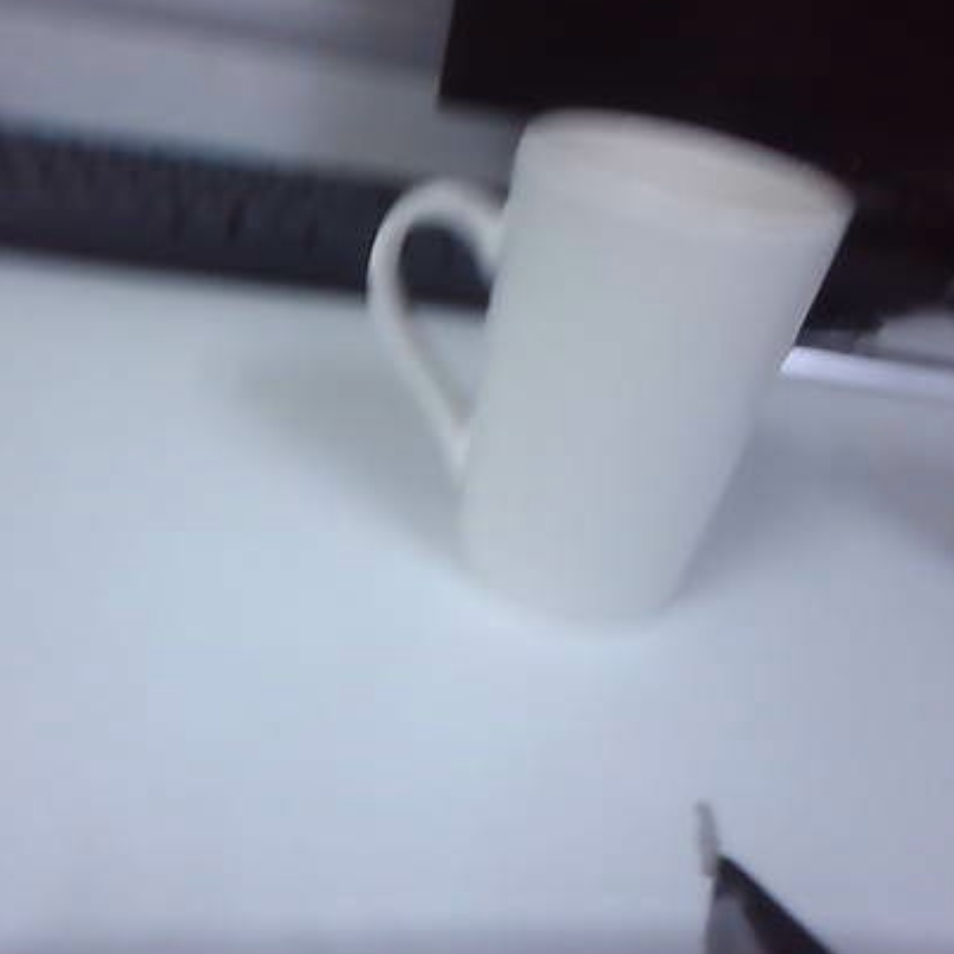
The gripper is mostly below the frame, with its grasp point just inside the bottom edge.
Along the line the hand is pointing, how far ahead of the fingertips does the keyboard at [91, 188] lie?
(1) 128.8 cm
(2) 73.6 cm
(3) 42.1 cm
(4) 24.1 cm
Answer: (3) 42.1 cm
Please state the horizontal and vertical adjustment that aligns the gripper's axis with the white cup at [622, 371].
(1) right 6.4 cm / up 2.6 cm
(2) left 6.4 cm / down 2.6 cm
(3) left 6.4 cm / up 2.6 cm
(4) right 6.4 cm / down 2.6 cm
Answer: (4) right 6.4 cm / down 2.6 cm
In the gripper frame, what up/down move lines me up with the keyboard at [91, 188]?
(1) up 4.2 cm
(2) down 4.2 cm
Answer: (2) down 4.2 cm
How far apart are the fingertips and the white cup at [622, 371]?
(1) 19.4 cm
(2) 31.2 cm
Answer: (1) 19.4 cm
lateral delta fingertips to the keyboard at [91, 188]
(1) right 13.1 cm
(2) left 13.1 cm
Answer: (2) left 13.1 cm
